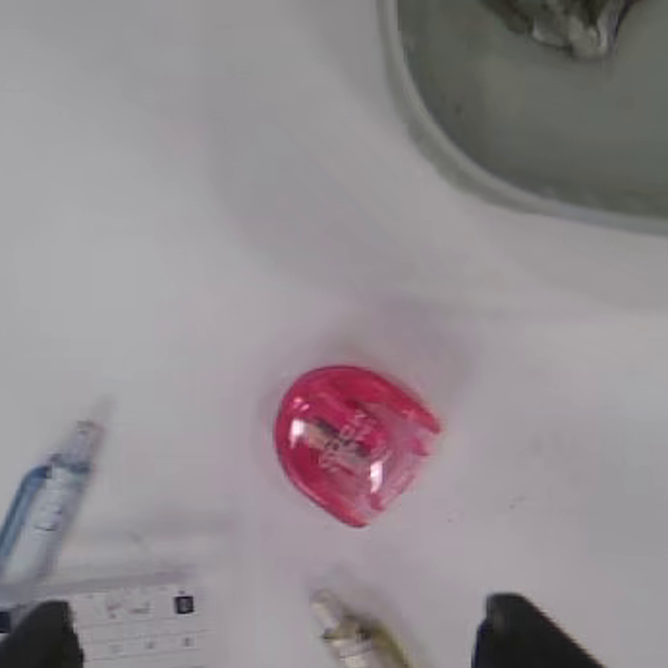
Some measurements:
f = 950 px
> In the camera on the hand, the pen at <361, 645> is how much up or down from the gripper center line, in mm? Just the number. Count down as positive.
90
> What is the projected distance from the fingertips to the pen at <361, 645> along the approach direction, in mm? Just the number.
112
> Check the distance from my fingertips to the pink pencil sharpener at <352, 435>. (in mm) Just the number.
127
> The pen at <361, 645>: left or right of the hand?
right
